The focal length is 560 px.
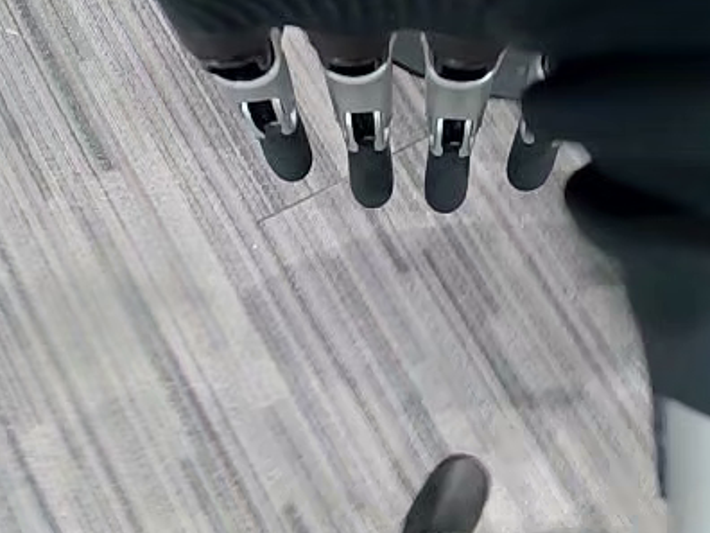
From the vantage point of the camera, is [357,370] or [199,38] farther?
[357,370]

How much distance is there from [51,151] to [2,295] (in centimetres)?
15.4

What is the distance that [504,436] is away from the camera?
1.802 ft

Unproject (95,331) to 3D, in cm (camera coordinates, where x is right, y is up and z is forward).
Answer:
(-25.0, -6.4, 58.4)

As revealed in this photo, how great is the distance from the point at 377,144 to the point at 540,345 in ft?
1.48

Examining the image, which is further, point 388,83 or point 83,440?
point 83,440

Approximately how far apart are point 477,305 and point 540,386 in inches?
4.16

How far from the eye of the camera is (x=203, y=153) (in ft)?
2.05

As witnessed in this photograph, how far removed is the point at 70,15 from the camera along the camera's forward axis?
2.174 feet

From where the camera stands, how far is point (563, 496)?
536 millimetres

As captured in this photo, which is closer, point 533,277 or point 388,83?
point 388,83

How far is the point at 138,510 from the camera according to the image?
54.2cm

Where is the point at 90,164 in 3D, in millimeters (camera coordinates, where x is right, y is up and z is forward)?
(-270, 105, 626)

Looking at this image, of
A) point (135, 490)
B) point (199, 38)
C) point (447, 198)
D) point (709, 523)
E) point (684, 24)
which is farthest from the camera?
point (135, 490)

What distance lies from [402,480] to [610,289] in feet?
0.97

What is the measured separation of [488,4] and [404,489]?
53.8 centimetres

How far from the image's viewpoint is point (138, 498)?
545mm

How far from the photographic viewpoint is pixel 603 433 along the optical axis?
548 mm

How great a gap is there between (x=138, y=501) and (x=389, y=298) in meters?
0.30

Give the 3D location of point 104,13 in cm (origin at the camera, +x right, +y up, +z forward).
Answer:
(-26.8, 27.4, 66.2)

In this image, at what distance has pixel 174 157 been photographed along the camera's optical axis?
0.63 metres

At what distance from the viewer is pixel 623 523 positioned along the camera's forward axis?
0.53 m

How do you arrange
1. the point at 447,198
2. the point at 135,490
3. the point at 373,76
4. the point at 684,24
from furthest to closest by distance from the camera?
the point at 135,490, the point at 447,198, the point at 373,76, the point at 684,24
